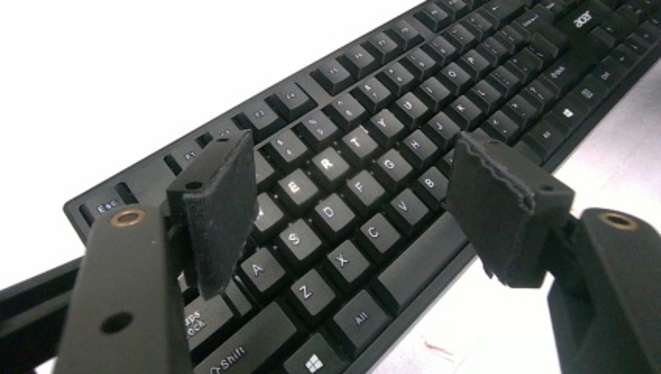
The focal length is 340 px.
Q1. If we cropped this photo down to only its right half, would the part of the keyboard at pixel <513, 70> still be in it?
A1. yes

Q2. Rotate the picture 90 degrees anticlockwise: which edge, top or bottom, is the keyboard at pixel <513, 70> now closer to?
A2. top

